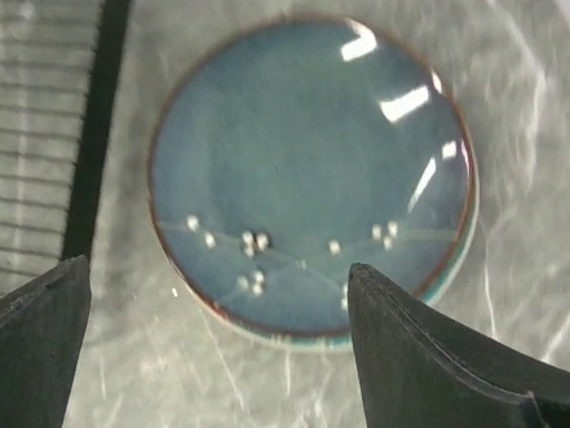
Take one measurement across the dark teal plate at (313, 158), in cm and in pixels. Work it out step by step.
Physical size ≈ 21.1 cm
Edges: (168, 253), (455, 107)
Apparent size = √((455 − 168)² + (253 − 107)²) = 322 px
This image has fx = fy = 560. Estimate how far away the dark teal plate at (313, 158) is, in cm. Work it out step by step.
Depth = focal length × physical size ÷ apparent size = 560 × 21.1 ÷ 322 = 36.7 cm
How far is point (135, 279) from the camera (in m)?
0.43
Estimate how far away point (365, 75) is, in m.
0.38
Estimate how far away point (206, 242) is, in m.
0.39
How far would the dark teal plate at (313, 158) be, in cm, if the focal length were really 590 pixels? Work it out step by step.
Depth = focal length × physical size ÷ apparent size = 590 × 21.1 ÷ 322 = 38.7 cm
